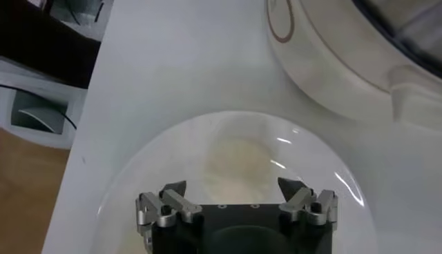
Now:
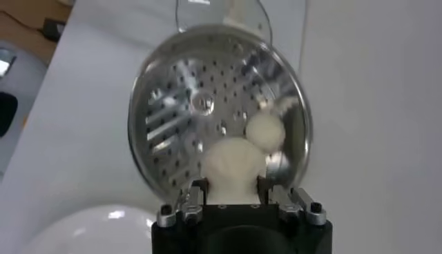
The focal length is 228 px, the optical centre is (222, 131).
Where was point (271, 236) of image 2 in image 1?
on the gripper
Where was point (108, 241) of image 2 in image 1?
[239, 173]
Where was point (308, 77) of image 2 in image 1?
out of view
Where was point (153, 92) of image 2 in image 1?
out of view
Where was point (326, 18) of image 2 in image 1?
out of view
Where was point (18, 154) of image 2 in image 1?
[109, 40]
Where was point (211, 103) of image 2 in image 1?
out of view
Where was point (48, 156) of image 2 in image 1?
[147, 44]
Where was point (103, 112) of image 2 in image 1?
out of view
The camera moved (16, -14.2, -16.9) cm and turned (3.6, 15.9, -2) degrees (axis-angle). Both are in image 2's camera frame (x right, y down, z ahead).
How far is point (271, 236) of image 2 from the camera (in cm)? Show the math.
Same point in image 1: it moves with the camera, so can't triangulate
Estimated depth ≈ 12.9 cm
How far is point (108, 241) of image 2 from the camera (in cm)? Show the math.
Same point in image 1: (239, 173)
Lens distortion: small
Corrected for the turn = (239, 173) rotated by (-3.6, -15.9, 2) degrees = (173, 189)
Disparity in x = 173 - 108 = 65 px
Pixels from centre = 173 - 222 = -49 px
Depth = (focal length × move right - pixels from centre × move ahead) / disparity = (228 × 16 - (-49) × (-16.9)) / 65 = (3648 - 828.1) / 65 = 2819.9 / 65 = 43.4 cm
